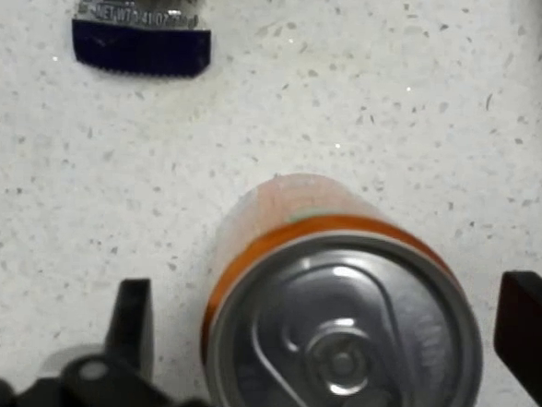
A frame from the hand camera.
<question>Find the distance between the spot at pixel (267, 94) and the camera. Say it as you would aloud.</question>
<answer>Twenty-three centimetres.</answer>
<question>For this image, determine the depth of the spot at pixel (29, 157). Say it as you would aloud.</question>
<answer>Twenty-three centimetres.</answer>
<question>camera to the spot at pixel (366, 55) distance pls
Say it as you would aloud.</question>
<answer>Twenty-three centimetres.</answer>
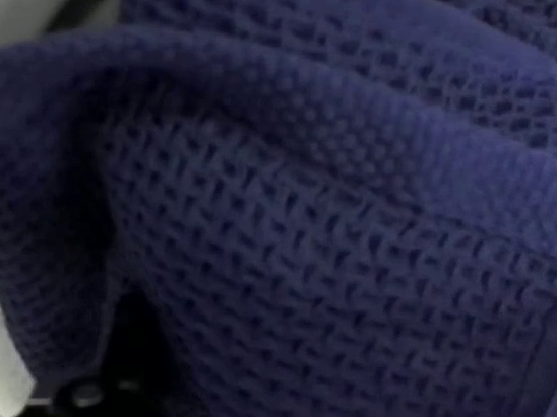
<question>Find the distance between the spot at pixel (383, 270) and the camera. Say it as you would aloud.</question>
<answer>Twelve centimetres.</answer>
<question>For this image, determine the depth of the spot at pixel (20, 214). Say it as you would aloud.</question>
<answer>Fourteen centimetres.</answer>
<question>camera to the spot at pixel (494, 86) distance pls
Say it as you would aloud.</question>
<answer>Thirteen centimetres.</answer>
